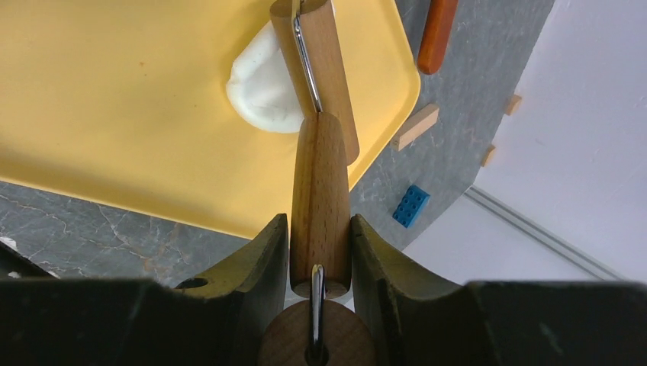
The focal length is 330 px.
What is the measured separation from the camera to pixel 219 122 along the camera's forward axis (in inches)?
8.54

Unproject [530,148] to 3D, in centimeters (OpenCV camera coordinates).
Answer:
(43.6, -7.5, 68.4)

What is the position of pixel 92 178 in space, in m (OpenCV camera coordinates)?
(-0.127, -0.003, 0.181)

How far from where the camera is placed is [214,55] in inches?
7.43

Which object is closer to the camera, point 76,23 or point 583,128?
point 76,23

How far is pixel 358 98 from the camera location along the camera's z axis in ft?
0.995

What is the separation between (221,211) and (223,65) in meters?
0.119

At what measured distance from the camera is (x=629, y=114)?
1.740 ft

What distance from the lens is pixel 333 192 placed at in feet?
0.461

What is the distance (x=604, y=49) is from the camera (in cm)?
51.0

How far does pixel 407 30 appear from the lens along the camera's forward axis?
0.299 metres

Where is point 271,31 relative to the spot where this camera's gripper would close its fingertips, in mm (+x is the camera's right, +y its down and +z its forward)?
(-25, -99, 27)

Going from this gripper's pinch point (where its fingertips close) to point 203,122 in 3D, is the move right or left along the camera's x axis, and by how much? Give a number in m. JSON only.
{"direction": "left", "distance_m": 0.074}

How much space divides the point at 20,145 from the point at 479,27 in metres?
0.439

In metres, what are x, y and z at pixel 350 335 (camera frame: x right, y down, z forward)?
(0.008, 0.041, 0.090)

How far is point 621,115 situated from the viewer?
539mm

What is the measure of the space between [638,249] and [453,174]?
0.375 m

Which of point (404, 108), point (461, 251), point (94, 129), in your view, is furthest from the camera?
point (461, 251)

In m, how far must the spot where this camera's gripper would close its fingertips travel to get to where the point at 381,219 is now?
0.388

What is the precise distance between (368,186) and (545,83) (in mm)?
434

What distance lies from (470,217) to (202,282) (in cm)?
84.2

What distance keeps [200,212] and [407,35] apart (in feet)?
0.786

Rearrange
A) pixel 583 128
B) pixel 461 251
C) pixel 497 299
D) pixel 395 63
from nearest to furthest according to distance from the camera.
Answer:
pixel 497 299, pixel 395 63, pixel 583 128, pixel 461 251

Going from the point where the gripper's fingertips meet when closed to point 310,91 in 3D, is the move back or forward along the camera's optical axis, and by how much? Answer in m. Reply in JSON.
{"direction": "forward", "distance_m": 0.023}

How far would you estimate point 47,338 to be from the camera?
0.031 meters

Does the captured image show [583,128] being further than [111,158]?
Yes

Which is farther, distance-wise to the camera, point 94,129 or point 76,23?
point 94,129
